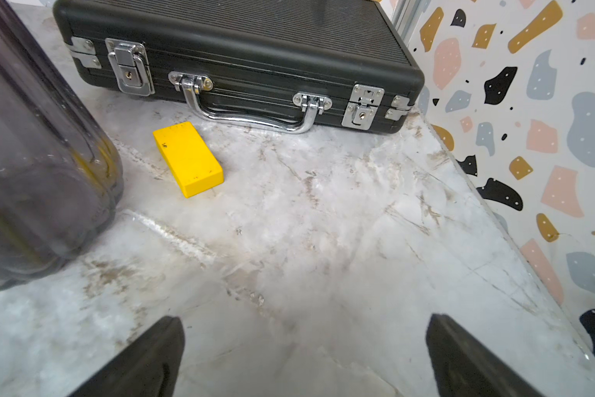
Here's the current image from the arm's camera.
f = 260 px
**How far is the black case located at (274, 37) beyond where the jaws currently end, along the gripper axis?
Options: 0.18 metres | 0.04 metres | 0.02 metres | 0.08 metres**
0.18 metres

**fingertips—the yellow block distance?
Options: 0.10 metres | 0.14 metres | 0.19 metres**
0.14 metres

**What left/right and up/down correction puts the black case dead ahead of the jaws?
Options: left: 0.03 metres, up: 0.09 metres | right: 0.03 metres, up: 0.09 metres | left: 0.03 metres, down: 0.09 metres | right: 0.03 metres, down: 0.09 metres**
left: 0.03 metres, up: 0.09 metres

